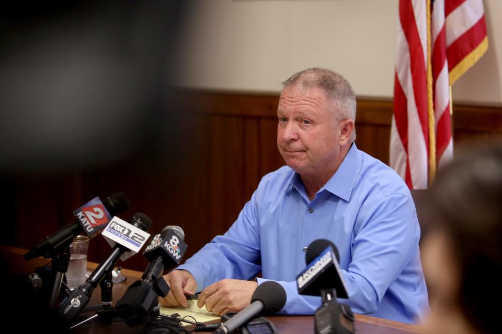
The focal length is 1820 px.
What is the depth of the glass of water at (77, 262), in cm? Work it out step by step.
Edge pixels: (78, 235), (75, 288)
Physical size across the view: about 9.5 cm
Size in the image = sqrt((78 - 75)^2 + (288 - 235)^2) = 53 px
Distance from the camera = focal length * physical size / size in the image = 1820 * 9.5 / 53 = 326.2 cm
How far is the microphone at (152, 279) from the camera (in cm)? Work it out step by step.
Edge pixels: (180, 227), (128, 325)
Physical size across the view: about 17.5 cm
Size in the image = sqrt((180 - 128)^2 + (325 - 227)^2) = 111 px
Distance from the camera = focal length * physical size / size in the image = 1820 * 17.5 / 111 = 286.9 cm
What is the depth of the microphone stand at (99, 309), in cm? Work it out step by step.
Edge pixels: (112, 269), (71, 329)
Physical size across the view: about 12.3 cm
Size in the image = sqrt((112 - 71)^2 + (329 - 269)^2) = 73 px
Distance from the camera = focal length * physical size / size in the image = 1820 * 12.3 / 73 = 306.7 cm
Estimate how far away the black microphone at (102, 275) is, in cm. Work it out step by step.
Edge pixels: (137, 212), (75, 318)
Physical size across the view: about 19.8 cm
Size in the image = sqrt((137 - 75)^2 + (318 - 212)^2) = 123 px
Distance from the camera = focal length * physical size / size in the image = 1820 * 19.8 / 123 = 293.0 cm
